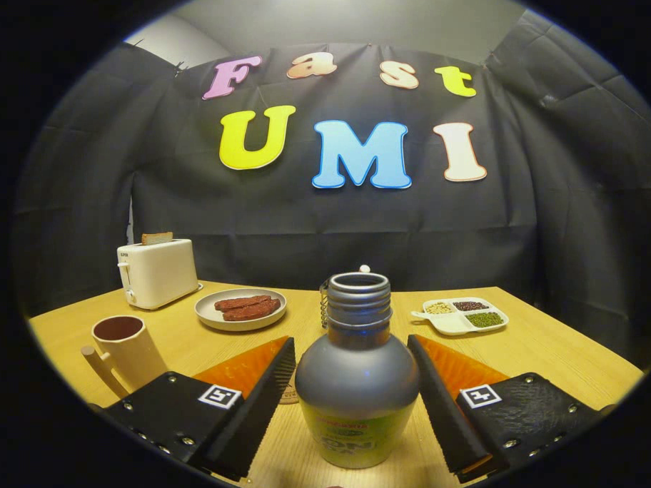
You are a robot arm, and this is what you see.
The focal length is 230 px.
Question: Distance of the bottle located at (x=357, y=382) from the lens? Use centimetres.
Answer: Approximately 8.5 cm.

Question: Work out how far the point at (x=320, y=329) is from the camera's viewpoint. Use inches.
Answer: It's roughly 14.3 in from the lens.

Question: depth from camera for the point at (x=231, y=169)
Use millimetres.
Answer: 790 mm.

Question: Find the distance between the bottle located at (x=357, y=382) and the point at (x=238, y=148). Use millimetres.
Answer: Roughly 922 mm in a straight line.

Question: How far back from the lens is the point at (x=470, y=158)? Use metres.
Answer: Around 0.660 m.

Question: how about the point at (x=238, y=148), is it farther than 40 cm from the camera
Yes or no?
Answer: Yes

